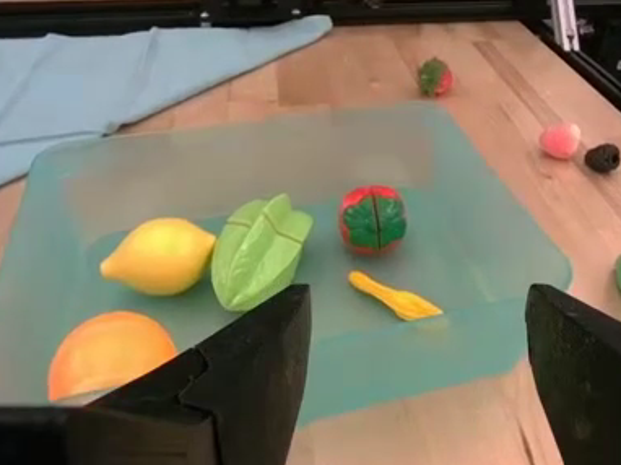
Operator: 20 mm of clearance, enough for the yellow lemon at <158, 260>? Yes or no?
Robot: No
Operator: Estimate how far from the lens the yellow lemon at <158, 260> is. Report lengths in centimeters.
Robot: Approx. 28.6 cm
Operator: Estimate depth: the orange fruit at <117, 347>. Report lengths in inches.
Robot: Approx. 8.6 in
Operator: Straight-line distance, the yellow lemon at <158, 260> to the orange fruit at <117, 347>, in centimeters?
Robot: Approx. 7.5 cm
